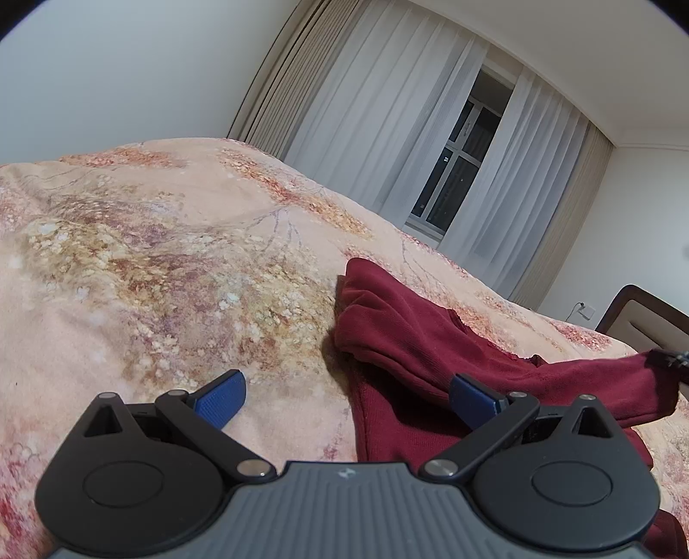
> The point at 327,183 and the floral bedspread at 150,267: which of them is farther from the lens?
The farther one is the point at 327,183.
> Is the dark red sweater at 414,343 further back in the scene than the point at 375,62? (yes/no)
No.
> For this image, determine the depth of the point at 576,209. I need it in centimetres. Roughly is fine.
It's roughly 236 cm from the lens.
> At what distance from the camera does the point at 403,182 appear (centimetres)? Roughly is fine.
Its depth is about 244 cm.
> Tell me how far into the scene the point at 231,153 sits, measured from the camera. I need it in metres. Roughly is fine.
Around 0.49 m.
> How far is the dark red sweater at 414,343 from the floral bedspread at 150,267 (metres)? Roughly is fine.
It's about 0.16 m.
